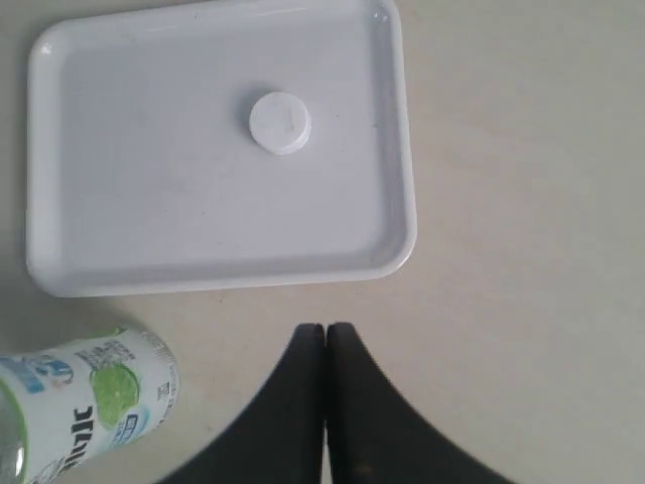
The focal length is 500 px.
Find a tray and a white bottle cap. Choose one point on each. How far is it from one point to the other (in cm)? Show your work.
Tray: at (151, 202), depth ≈ 34.4 cm
White bottle cap: at (278, 122), depth ≈ 32.5 cm
Gap in the image plane ≈ 10.3 cm
Depth gap = 34.4 - 32.5 = 1.9 cm
Straight-line distance = sqrt(gap in the image plane^2 + depth gap^2) = sqrt(10.3^2 + 1.9^2) = 10.5 cm
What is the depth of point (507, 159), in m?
0.315
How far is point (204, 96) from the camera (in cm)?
34.7
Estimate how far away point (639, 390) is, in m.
0.288
